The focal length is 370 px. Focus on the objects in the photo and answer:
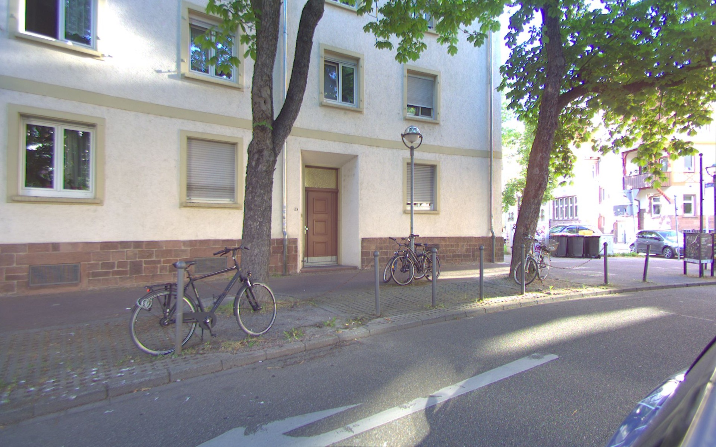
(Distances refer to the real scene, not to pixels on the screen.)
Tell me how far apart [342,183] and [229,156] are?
144 inches

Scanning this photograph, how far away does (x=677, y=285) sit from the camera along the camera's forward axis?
9.36 metres

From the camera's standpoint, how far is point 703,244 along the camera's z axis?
1086cm

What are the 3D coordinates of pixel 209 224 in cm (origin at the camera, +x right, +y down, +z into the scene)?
(-357, 13, 917)

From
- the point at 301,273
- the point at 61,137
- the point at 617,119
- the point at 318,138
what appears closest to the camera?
the point at 61,137

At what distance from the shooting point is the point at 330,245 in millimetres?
11809

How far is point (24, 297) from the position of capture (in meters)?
6.83

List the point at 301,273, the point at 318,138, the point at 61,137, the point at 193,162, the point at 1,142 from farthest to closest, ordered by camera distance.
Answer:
the point at 318,138 → the point at 301,273 → the point at 193,162 → the point at 61,137 → the point at 1,142

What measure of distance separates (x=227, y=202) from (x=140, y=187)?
1925 millimetres

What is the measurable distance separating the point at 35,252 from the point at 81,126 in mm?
2612

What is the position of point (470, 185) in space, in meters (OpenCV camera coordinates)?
(4.19, -1.15, 13.25)

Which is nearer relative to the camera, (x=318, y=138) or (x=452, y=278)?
(x=452, y=278)

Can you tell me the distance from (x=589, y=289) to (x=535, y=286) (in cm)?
116

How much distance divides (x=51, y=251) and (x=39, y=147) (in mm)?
3734

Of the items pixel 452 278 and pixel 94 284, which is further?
pixel 452 278

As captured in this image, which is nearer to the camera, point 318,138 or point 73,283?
point 73,283

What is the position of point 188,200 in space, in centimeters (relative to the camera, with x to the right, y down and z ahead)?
(-392, -42, 883)

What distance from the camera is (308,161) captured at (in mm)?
11241

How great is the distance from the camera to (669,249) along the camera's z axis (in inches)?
767

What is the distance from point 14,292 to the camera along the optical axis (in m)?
6.94

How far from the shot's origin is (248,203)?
6.20 m

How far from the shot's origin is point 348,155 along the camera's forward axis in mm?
11442

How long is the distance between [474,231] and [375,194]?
4124 millimetres
